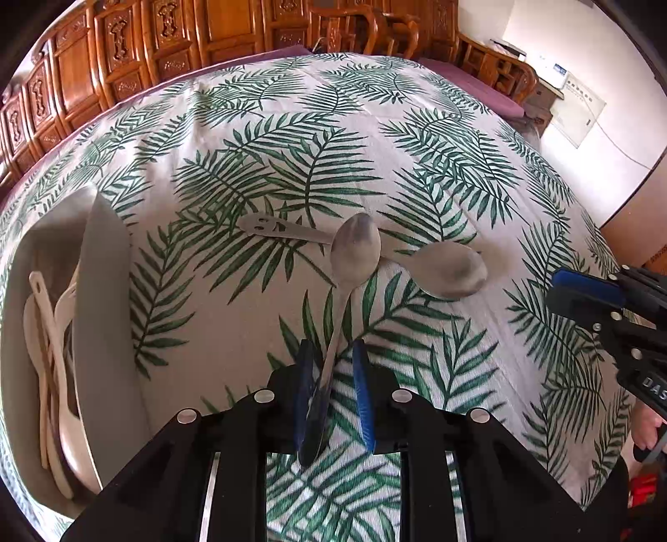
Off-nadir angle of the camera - 29°
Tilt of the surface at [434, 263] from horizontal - 18°
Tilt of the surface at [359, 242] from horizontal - 34°
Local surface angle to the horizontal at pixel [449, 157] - 0°
